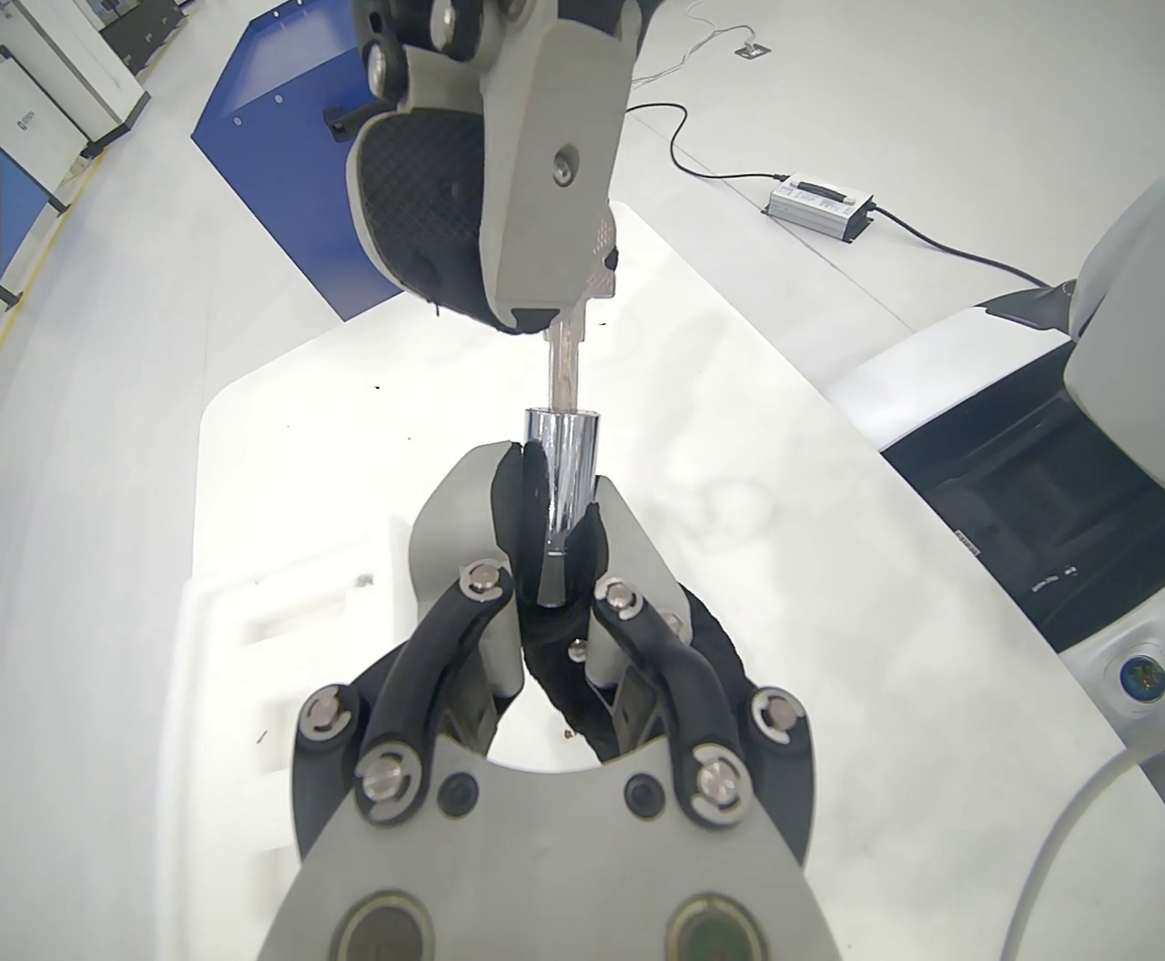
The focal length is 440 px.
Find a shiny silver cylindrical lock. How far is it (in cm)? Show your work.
Location: (568, 439)
Edge pixels: (562, 412), (562, 603)
Size in pixels = 603 - 412 = 191 px
Actual size ~ 4.6 cm
Depth = focal length * actual size / size in pixels = 440 * 4.6 / 191 = 10.6 cm
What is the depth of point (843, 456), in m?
0.32
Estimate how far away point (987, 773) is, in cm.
22.2
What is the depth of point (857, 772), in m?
0.24
